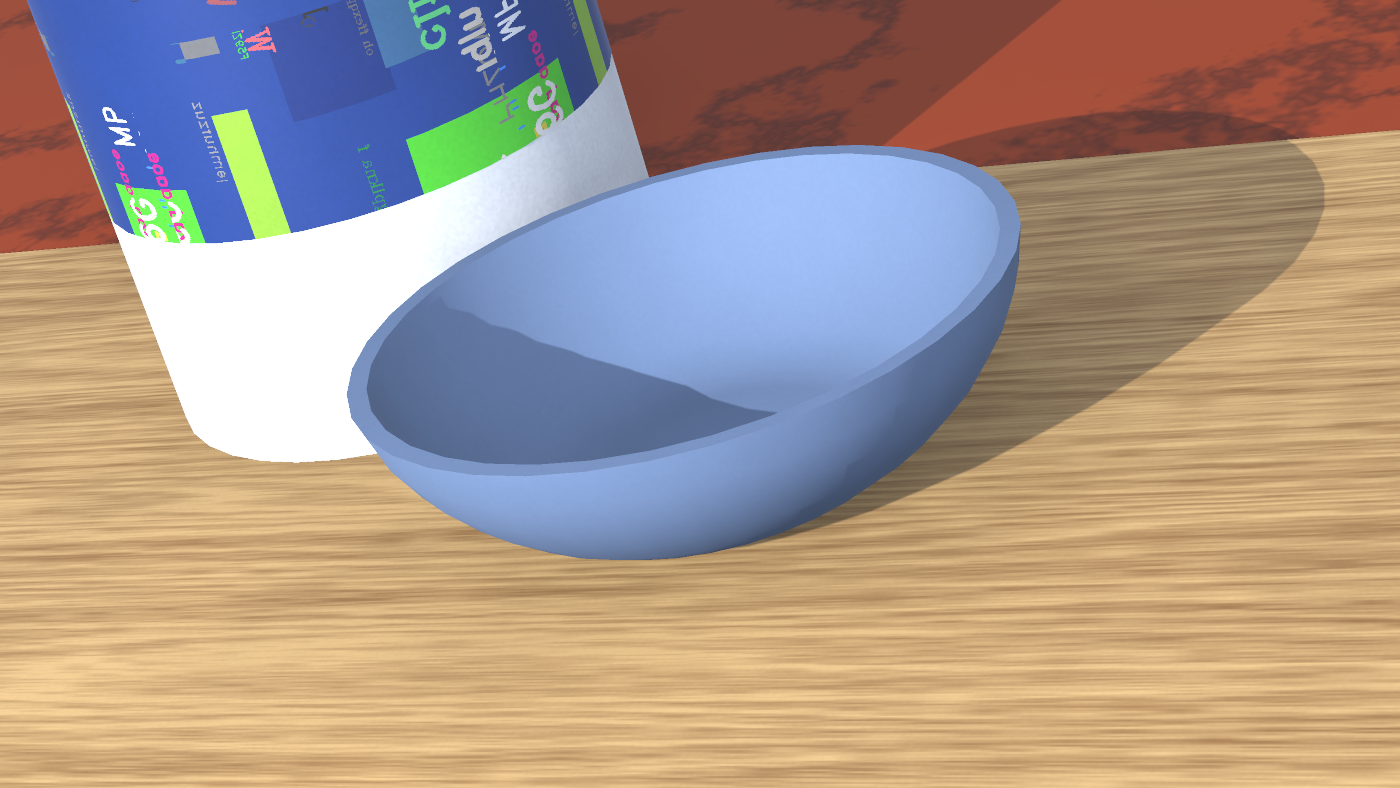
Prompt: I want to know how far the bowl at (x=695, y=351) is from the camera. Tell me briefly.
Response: Maybe 50.5 cm.

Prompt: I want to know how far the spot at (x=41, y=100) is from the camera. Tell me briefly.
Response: Maybe 74.6 cm.

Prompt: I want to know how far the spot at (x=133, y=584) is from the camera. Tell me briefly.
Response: Maybe 50.1 cm.

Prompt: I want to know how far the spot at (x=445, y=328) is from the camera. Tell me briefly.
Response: Maybe 49.5 cm.

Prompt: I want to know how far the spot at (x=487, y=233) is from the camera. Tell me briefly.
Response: Maybe 50.9 cm.

